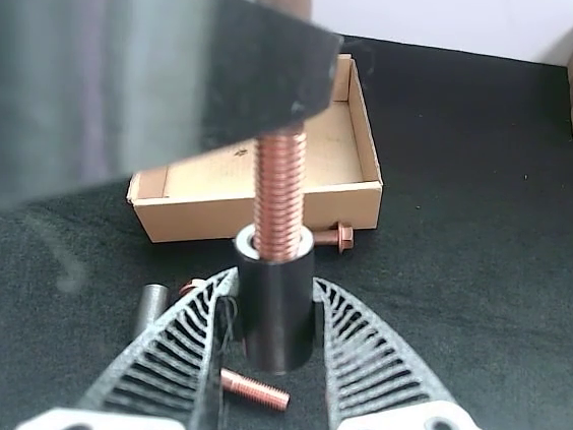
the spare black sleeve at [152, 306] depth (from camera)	27.4 cm
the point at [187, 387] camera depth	8.8 cm
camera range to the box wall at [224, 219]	29.3 cm
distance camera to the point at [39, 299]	28.8 cm
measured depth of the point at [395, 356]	9.4 cm
